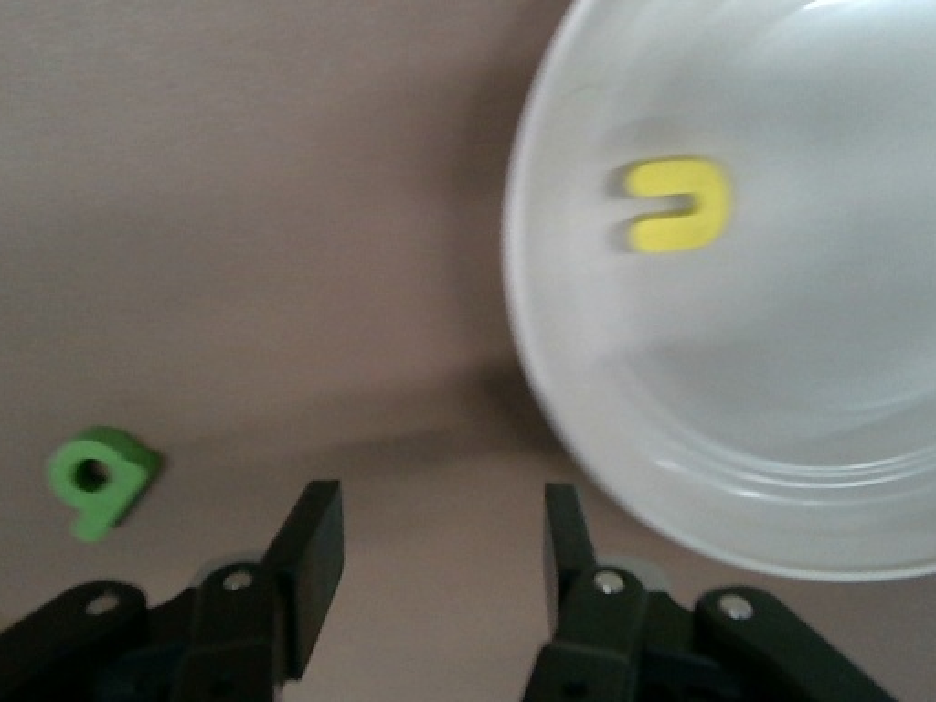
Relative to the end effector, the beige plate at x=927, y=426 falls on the right.
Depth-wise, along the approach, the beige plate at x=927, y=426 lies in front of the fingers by 3.9 centimeters.
